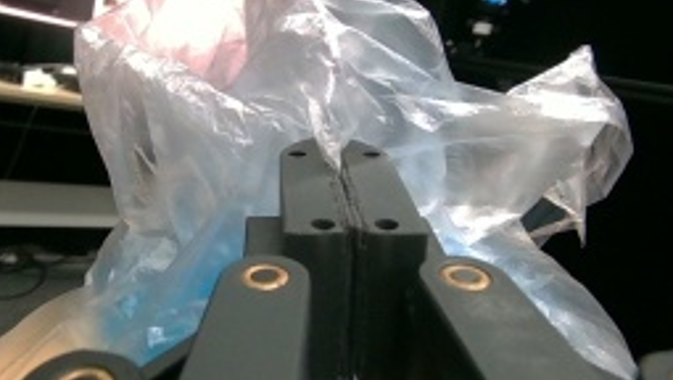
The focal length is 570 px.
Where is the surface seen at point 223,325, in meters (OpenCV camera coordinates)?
(-0.013, 0.015, 0.063)

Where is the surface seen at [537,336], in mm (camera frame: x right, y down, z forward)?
(21, 15, 64)

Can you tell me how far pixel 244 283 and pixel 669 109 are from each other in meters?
1.316

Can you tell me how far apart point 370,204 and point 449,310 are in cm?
2.5

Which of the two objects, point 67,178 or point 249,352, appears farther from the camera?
point 67,178

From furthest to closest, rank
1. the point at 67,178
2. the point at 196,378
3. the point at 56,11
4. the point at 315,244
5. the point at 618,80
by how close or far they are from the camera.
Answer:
the point at 67,178, the point at 56,11, the point at 618,80, the point at 315,244, the point at 196,378

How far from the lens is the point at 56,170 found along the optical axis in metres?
1.881

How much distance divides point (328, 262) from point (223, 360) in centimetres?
2.7

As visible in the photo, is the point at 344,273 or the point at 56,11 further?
the point at 56,11

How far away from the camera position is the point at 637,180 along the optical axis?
124.4cm

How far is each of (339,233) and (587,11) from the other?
1423 millimetres

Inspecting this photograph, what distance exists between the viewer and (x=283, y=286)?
0.231 ft

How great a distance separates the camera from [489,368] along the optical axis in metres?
0.059

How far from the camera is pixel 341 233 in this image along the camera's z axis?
0.267ft

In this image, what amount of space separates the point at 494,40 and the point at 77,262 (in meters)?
1.632

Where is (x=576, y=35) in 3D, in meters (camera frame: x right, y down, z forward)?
(0.539, -0.351, 1.342)

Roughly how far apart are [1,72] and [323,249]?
61.67 inches

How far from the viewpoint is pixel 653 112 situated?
4.008ft

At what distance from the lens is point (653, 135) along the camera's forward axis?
1.222 meters

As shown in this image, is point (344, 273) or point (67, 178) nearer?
point (344, 273)

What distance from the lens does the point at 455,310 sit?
2.68 inches

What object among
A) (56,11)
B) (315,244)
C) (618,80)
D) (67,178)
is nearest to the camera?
(315,244)

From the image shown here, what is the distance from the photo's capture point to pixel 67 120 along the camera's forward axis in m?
1.854
